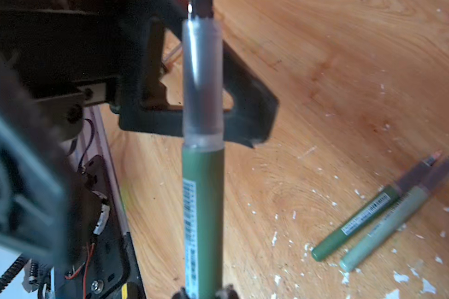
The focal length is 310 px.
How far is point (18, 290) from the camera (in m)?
0.429
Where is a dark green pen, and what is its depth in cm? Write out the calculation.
Position in the image: (388, 195)
Endpoints: (313, 257), (440, 152)
Size in the image = √((440 − 313)² + (257 − 152)²) = 165 px
Actual size ≈ 12.7 cm
Depth = focal length × actual size / size in the image = 310 × 12.7 / 165 = 23.9 cm
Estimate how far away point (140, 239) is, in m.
0.362
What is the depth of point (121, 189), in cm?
42.3
